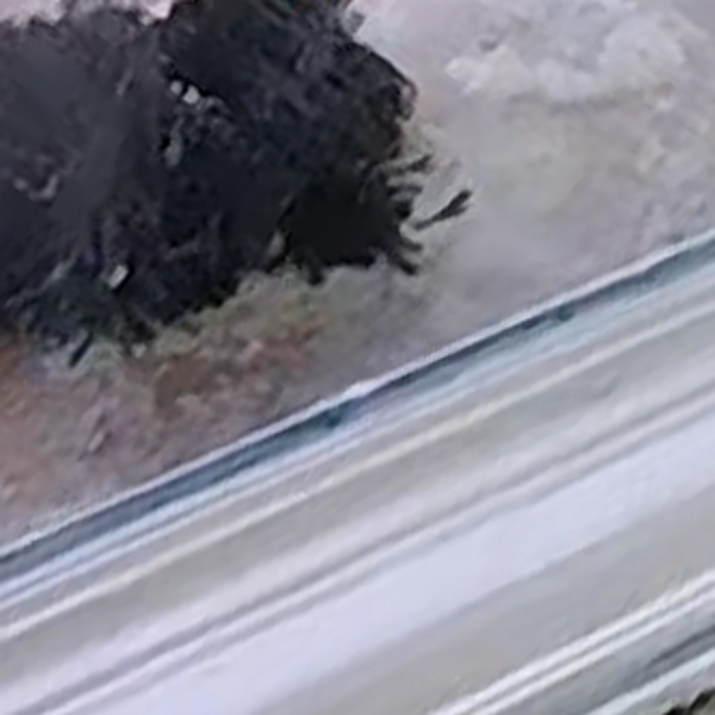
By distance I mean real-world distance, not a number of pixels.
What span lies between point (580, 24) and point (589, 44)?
18mm

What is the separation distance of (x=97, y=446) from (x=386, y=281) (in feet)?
0.585

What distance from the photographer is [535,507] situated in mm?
715

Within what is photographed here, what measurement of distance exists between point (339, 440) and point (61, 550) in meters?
0.135

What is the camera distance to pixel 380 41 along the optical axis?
1.017 m

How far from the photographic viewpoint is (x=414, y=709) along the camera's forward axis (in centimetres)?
65.0

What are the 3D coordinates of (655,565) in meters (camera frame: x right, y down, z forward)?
(0.125, 0.087, 0.694)

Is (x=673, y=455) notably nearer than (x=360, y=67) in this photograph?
Yes

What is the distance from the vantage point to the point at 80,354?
2.755 feet

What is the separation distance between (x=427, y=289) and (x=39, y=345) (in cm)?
20.6

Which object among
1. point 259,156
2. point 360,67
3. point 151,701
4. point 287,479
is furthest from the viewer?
point 360,67

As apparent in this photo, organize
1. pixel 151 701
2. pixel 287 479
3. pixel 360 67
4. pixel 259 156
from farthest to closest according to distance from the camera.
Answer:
pixel 360 67, pixel 259 156, pixel 287 479, pixel 151 701

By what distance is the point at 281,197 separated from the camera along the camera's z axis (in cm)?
85.0

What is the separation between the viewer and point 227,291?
0.869 metres

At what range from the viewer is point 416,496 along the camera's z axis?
721 mm

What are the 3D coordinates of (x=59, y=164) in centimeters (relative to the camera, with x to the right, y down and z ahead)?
(-14.7, -9.5, 81.1)

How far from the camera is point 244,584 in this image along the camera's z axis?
68.9cm

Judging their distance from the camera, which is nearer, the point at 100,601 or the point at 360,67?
the point at 100,601

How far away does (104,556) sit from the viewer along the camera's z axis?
69.7 centimetres

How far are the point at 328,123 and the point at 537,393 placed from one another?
0.190 meters

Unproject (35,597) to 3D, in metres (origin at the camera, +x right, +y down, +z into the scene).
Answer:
(-0.135, 0.101, 0.680)

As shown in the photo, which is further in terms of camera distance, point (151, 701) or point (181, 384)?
point (181, 384)

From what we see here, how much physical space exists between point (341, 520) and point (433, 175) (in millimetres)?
248
